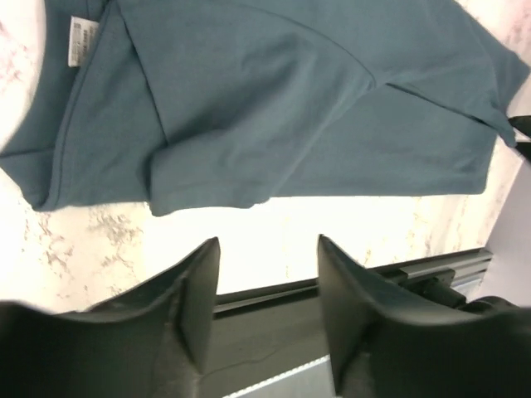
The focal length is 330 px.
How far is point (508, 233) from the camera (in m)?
0.757
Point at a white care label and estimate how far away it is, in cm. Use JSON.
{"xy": [84, 29], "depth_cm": 18.8}
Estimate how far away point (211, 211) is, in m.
0.286
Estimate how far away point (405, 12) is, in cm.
33.0
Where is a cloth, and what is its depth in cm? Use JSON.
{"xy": [202, 103], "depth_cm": 24.4}
